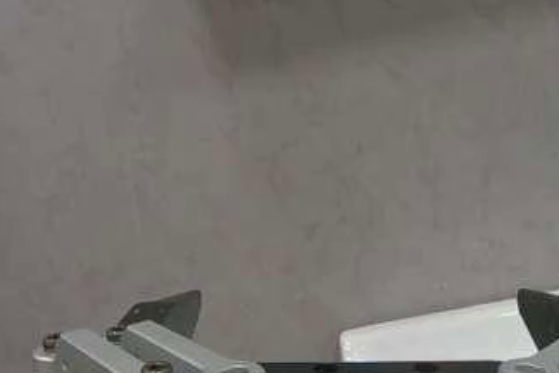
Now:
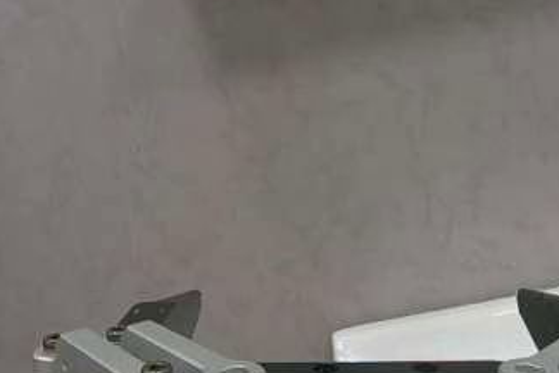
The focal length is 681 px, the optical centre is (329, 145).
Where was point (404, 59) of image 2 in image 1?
[412, 57]
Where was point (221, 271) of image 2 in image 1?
[226, 271]
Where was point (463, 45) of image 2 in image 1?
[472, 43]
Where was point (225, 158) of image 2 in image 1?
[230, 156]
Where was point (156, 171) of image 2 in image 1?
[161, 169]
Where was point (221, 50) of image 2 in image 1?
[227, 48]
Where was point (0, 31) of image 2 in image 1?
[5, 28]
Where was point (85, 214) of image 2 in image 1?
[89, 213]
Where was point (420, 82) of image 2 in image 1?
[428, 79]
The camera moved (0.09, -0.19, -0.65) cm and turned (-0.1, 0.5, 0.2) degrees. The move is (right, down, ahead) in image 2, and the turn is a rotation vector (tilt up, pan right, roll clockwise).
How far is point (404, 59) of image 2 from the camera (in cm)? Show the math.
Same point in image 1: (412, 57)
Lens distortion: small
Without the rotation = (412, 57) rotated by (0.1, -0.5, -0.2) degrees = (406, 56)
Parallax in y = 56 − 59 = -3 px, too small to triangulate
Depth ≈ 56.6 cm
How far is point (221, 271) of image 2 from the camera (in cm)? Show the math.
Same point in image 1: (226, 271)
Lens distortion: small
Without the rotation = (226, 271) rotated by (0.1, -0.5, -0.2) degrees = (220, 270)
Parallax in x = 220 − 221 = -1 px, too small to triangulate
Depth ≈ 59.0 cm
